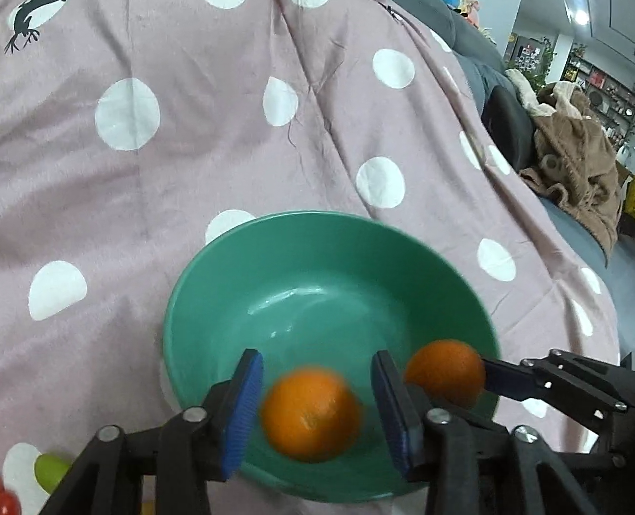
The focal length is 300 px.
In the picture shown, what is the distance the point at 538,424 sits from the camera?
215 millimetres

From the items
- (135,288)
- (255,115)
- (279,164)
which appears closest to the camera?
(135,288)

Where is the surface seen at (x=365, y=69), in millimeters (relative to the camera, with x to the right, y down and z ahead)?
(67, -270, 366)

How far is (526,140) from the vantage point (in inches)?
31.46

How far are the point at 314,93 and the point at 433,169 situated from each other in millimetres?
195

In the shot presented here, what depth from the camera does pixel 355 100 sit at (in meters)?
0.371

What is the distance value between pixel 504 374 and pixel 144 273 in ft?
0.997

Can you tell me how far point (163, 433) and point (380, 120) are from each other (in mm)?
419

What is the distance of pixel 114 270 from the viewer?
9.81 inches

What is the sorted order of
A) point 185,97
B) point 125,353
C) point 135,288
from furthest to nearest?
point 185,97 > point 135,288 > point 125,353

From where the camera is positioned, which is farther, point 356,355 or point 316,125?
point 316,125

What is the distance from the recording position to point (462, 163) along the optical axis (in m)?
0.400

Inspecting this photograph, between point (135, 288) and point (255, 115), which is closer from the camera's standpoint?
point (135, 288)

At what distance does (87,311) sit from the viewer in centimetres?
19.3

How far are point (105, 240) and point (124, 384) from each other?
0.154 metres

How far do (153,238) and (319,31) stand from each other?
1.127 feet

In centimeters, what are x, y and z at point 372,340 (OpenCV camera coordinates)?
(4.7, 7.1, 24.8)

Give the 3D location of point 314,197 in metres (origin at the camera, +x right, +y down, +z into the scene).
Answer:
(-0.004, -0.076, 0.376)

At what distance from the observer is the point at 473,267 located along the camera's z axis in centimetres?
35.5

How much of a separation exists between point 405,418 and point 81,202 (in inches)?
11.88

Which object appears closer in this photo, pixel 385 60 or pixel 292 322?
pixel 292 322

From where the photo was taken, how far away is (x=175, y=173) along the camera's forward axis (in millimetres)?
286

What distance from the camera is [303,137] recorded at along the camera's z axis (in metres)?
0.380
